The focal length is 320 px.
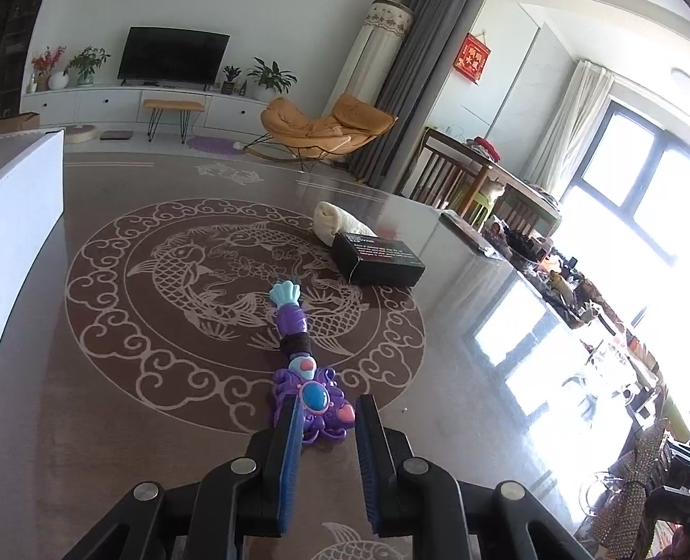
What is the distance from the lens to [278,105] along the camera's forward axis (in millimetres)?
2014

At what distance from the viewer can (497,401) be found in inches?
11.65

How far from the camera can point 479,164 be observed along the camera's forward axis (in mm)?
2156

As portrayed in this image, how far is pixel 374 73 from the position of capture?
2.46 meters

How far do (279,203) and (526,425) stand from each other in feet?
1.43

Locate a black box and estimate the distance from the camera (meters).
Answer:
(376, 264), 0.350 meters

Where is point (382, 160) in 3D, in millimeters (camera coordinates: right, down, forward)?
(334, -1050, 2670)

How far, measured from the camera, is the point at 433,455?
212mm

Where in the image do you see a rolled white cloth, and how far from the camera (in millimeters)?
[332, 218], 374 millimeters

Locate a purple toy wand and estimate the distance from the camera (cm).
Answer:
[292, 322], 22.7 cm

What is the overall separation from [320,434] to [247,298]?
0.447ft

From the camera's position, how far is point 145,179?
1.268ft

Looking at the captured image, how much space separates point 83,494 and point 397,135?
2857 mm

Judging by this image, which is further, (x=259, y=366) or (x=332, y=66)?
(x=332, y=66)

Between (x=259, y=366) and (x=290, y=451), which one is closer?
(x=290, y=451)

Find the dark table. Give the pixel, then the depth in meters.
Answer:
(123,431), 0.137 meters

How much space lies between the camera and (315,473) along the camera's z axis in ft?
0.56

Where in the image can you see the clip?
(631, 489)

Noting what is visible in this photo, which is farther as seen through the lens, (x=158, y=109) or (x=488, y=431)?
(x=158, y=109)

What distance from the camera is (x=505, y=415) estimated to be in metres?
0.28

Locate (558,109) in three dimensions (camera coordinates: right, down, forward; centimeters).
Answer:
(229.5, -191.7, 254.0)

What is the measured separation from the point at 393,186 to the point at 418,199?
27.9 cm
